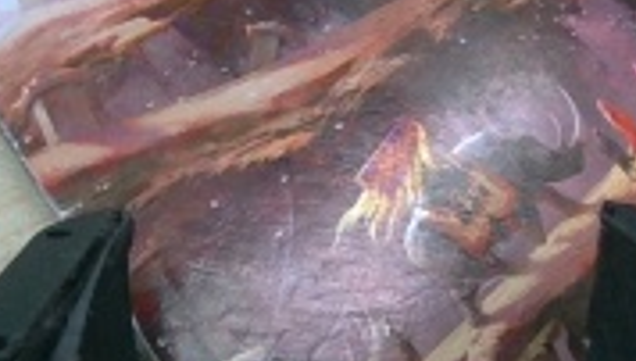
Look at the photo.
Where along the depth axis is the point at (x=237, y=137), counting from the camera, in cm? -> 12.5 centimeters.
How far is the point at (x=448, y=98) from me, looking through this camera, in cm? -> 13.1 centimeters.
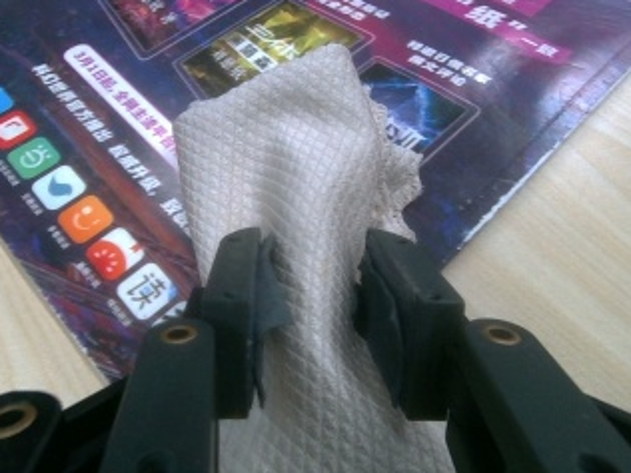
Where along the depth axis is the beige cloth seen at (x=300, y=164), counting from the camera, in cm? -> 9.5 centimeters.
How far is the point at (x=98, y=144) from me, looking through this camera, in cm? -> 12.9 centimeters.
